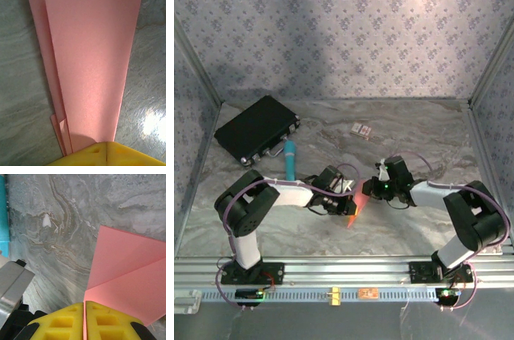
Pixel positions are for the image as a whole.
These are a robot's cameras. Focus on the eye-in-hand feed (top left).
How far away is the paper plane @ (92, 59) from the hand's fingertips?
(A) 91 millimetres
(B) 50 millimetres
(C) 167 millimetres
(B)
